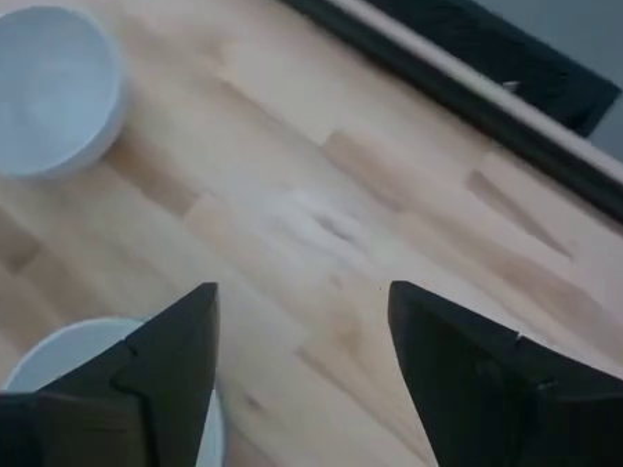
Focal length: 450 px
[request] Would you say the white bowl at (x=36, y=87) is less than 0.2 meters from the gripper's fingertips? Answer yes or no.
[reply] no
